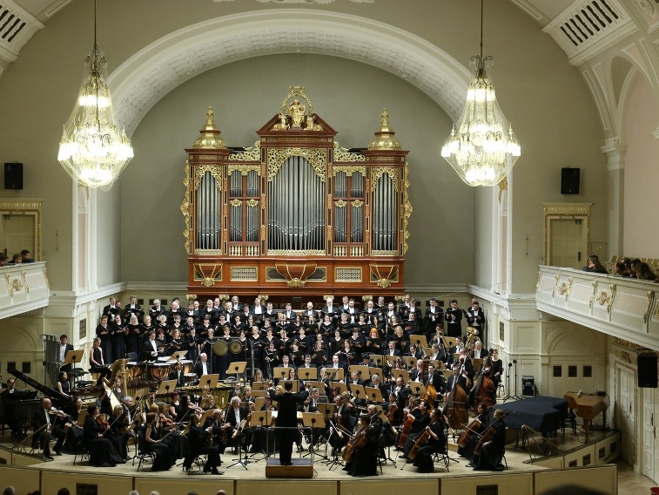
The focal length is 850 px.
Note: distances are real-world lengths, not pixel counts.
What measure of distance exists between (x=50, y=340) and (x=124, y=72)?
592 centimetres

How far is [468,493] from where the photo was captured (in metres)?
12.3

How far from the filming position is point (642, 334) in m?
13.1

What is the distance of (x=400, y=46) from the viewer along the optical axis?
61.3ft

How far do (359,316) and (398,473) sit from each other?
5688 millimetres

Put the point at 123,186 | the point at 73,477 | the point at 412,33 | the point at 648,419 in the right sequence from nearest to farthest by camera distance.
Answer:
the point at 73,477 < the point at 648,419 < the point at 412,33 < the point at 123,186

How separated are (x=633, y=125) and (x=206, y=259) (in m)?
10.1

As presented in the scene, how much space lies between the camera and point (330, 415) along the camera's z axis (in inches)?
541

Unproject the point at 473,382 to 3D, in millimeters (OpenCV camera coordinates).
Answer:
(2670, 2501, 15910)

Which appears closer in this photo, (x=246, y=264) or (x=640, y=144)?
(x=640, y=144)

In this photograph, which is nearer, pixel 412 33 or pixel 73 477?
pixel 73 477

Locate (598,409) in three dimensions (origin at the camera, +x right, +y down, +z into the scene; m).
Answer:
(5.08, 3.05, 16.22)

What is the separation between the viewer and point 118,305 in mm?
19339

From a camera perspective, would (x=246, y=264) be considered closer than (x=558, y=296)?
No

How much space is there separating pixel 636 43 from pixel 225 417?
9.58 m

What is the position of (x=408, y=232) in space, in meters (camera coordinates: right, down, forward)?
(2.06, -0.40, 22.18)

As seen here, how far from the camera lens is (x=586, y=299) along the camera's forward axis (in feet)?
50.8

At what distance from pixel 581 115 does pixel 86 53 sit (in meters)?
10.6

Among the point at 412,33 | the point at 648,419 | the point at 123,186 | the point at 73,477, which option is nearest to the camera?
the point at 73,477

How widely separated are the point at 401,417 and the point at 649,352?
4.33 meters

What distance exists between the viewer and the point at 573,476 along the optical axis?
12519 millimetres

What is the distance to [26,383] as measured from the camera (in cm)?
1641

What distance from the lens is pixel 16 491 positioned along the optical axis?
12459 mm
